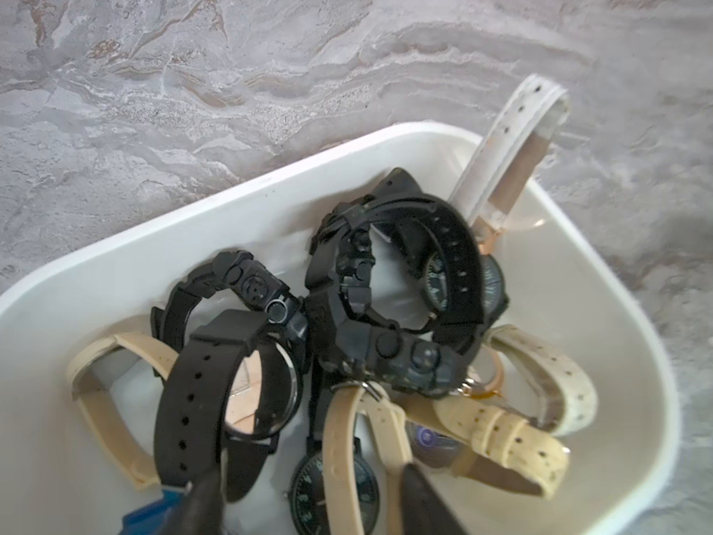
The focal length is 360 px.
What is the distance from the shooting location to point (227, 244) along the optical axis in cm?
15.2

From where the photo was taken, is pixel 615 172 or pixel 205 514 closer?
pixel 205 514

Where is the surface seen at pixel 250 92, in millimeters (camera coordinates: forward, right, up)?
(250, -77, 116)

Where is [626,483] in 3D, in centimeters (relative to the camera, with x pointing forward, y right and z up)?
(13.3, 9.1, -7.0)

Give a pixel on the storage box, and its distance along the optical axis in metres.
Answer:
(140,232), 0.127 metres

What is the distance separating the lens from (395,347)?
124mm

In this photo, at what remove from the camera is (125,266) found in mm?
128

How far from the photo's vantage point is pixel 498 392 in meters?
0.19

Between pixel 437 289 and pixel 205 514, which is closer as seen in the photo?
pixel 205 514

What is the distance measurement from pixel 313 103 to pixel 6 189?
0.20m

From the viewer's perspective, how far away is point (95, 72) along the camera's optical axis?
0.765 ft

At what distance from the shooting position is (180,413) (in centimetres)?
9.8

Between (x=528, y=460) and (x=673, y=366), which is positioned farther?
(x=673, y=366)

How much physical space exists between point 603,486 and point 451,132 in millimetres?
143

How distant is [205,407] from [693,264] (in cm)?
30.7

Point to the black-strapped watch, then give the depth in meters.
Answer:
(190, 396), 0.102 meters

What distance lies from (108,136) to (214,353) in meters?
0.19

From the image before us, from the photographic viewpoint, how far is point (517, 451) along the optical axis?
0.396 ft

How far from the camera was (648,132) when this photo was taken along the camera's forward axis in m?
0.30
